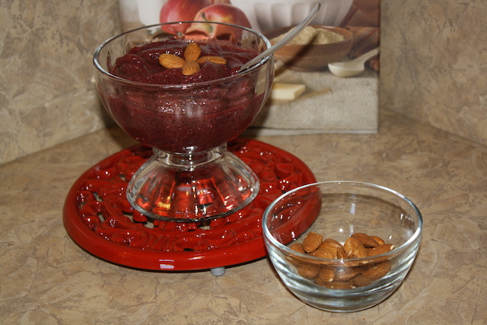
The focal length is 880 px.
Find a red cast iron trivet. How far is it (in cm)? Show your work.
Location: (168, 238)
Endpoints: (65, 227), (312, 206)
Size in the image = sqrt((312 - 65)**2 + (227 - 206)**2) = 248 px
Actual size ~ 18.3 cm
Depth = focal length * actual size / size in the image = 880 * 18.3 / 248 = 64.9 cm
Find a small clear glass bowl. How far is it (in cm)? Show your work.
Location: (340, 225)
Endpoints: (264, 239), (419, 242)
Size in the image = sqrt((419 - 264)**2 + (242 - 239)**2) = 155 px
Actual size ~ 10.9 cm
Depth = focal length * actual size / size in the image = 880 * 10.9 / 155 = 61.9 cm
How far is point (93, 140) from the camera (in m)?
0.826
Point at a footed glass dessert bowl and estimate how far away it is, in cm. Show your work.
Location: (186, 113)
Endpoints: (173, 23), (198, 220)
Size in the image = sqrt((198 - 173)**2 + (220 - 23)**2) = 199 px
Actual size ~ 14.5 cm
Depth = focal length * actual size / size in the image = 880 * 14.5 / 199 = 64.1 cm
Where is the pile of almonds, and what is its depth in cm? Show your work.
Location: (342, 253)
Endpoints: (291, 260), (389, 261)
Size in the image = sqrt((389 - 291)**2 + (261 - 260)**2) = 98 px
Actual size ~ 6.3 cm
Depth = focal length * actual size / size in the image = 880 * 6.3 / 98 = 56.6 cm
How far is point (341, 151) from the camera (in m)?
0.779
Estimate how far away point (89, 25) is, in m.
0.797
